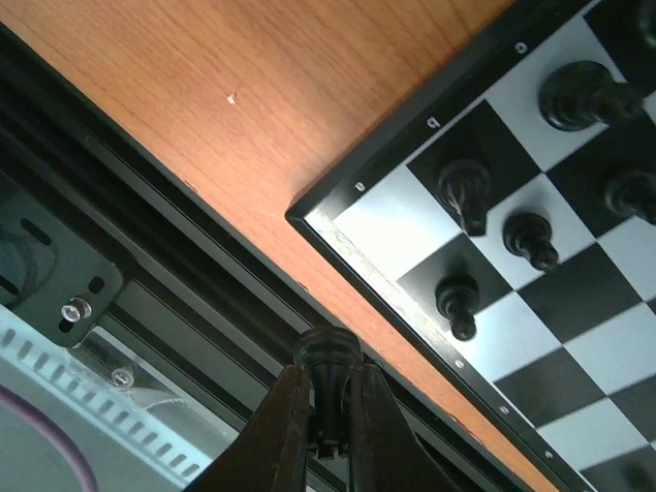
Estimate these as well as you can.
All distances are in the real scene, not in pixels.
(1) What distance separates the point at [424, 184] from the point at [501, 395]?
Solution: ~9.9 cm
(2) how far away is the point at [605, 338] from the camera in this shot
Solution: ~15.1 cm
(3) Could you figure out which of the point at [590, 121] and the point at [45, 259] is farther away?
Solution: The point at [45, 259]
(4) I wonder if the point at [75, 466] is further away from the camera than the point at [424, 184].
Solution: Yes
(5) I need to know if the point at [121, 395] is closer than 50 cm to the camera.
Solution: Yes
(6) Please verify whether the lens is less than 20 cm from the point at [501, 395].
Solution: Yes
